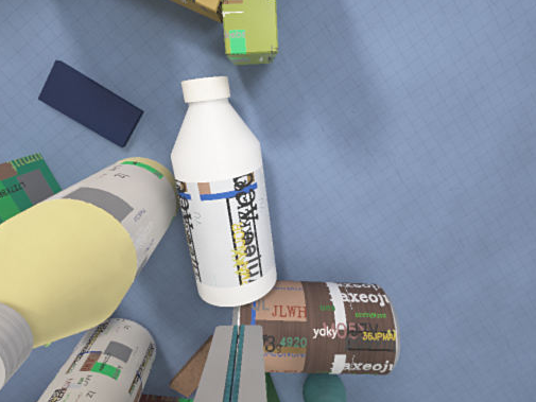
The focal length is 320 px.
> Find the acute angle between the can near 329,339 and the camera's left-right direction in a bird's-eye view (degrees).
4
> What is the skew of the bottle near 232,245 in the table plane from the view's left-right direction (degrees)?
83
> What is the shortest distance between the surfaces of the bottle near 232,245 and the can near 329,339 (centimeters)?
0.4
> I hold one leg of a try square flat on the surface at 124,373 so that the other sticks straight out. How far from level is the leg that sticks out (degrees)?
0
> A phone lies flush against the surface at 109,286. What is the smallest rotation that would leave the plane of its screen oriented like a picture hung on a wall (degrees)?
30
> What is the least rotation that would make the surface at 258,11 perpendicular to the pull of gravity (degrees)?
0
